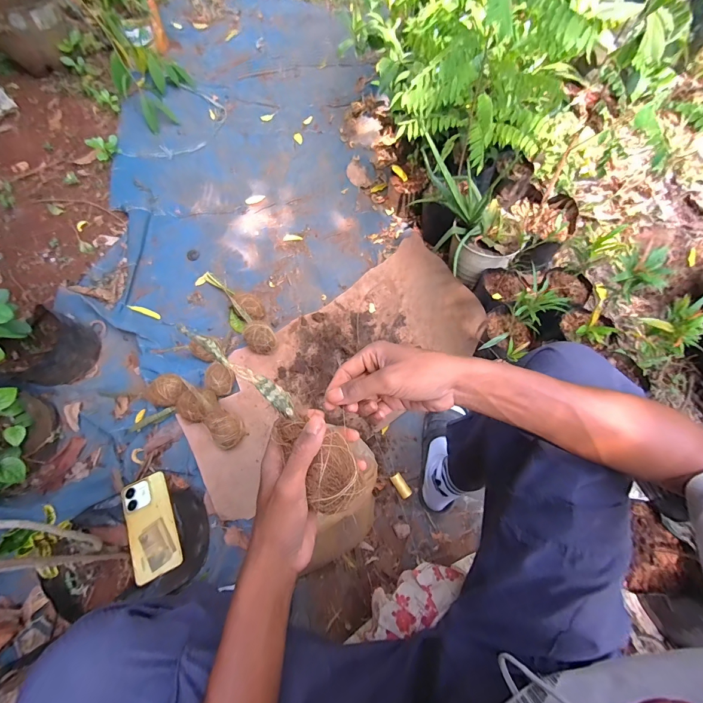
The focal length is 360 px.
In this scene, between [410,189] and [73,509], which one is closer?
[73,509]

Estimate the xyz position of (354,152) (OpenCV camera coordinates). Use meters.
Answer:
(0.010, -0.708, 1.265)

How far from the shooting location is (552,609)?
392 millimetres

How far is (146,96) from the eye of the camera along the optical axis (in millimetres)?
1150

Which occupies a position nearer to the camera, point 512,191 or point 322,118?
point 512,191

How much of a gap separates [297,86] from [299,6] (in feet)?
1.700

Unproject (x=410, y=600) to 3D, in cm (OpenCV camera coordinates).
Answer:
(9.2, 38.6, 55.2)

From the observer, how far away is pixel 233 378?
86.0cm

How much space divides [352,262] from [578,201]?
2.528 feet

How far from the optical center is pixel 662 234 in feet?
3.532

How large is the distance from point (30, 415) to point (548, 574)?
3.183 feet

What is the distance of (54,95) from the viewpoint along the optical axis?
119.1 cm

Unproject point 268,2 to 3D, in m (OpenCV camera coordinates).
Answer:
(-0.374, -1.567, 1.597)

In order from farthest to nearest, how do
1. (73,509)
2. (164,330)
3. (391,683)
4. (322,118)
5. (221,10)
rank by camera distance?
(221,10) > (322,118) > (164,330) > (73,509) > (391,683)

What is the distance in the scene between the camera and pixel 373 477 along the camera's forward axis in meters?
0.639

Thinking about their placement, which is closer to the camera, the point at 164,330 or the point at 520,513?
the point at 520,513

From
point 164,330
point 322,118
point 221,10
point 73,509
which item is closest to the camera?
point 73,509

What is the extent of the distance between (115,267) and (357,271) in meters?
0.671

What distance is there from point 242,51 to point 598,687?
2007 millimetres

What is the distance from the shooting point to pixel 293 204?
1176 mm

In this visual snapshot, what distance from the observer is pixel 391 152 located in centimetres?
127.0

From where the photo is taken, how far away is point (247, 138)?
122.6cm

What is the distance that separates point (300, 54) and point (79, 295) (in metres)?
1.334
